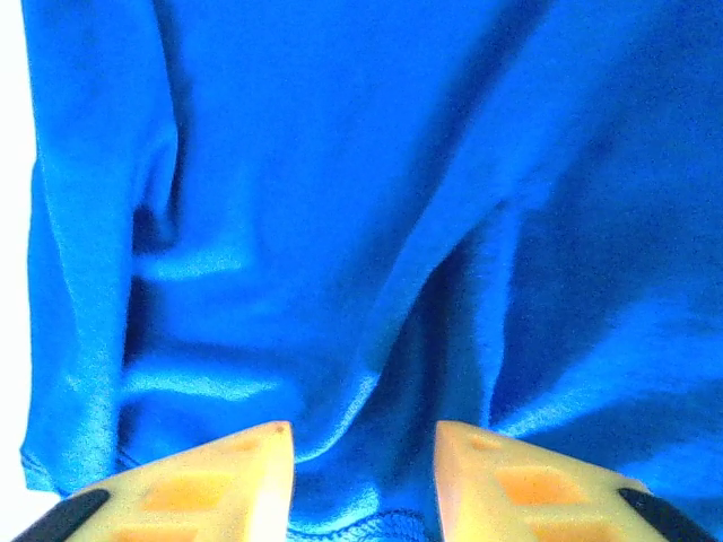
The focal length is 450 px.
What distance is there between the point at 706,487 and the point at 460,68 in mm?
108

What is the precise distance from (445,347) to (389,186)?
43 mm

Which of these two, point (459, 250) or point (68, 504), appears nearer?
point (68, 504)

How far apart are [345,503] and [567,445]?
0.196 ft

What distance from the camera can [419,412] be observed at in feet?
0.374

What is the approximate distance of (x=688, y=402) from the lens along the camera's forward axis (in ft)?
0.305

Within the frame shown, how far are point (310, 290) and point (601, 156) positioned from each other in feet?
0.259

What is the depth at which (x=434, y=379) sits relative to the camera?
0.369 ft

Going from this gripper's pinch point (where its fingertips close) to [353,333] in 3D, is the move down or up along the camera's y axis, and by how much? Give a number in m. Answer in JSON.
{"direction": "up", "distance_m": 0.020}

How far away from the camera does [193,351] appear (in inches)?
5.54

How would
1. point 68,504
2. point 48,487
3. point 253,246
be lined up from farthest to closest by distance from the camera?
point 48,487 → point 253,246 → point 68,504

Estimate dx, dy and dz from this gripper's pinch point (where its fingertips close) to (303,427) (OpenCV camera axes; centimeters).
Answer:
(-1.7, 0.7, 3.1)

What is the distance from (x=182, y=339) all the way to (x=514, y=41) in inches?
4.97

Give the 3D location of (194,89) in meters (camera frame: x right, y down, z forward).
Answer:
(-0.053, -0.059, 0.139)

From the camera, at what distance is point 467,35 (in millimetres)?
107

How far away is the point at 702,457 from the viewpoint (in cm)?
9.3

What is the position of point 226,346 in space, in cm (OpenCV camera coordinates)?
(-4.2, 2.2, 13.6)

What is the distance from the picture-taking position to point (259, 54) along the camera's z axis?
0.428 feet

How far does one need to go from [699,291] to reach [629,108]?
0.136ft

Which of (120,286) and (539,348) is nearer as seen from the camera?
(539,348)

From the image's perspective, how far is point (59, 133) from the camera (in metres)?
0.132

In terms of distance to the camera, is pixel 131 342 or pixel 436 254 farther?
pixel 131 342

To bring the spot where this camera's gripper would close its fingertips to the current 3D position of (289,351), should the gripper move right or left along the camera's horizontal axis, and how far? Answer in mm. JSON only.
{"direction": "left", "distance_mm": 21}

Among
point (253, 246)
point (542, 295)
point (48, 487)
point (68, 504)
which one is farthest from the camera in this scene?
point (48, 487)

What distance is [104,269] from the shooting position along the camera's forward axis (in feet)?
0.437

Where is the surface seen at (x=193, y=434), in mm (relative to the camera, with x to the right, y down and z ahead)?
(-54, 51, 142)

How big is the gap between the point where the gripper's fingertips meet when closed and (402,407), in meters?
0.024
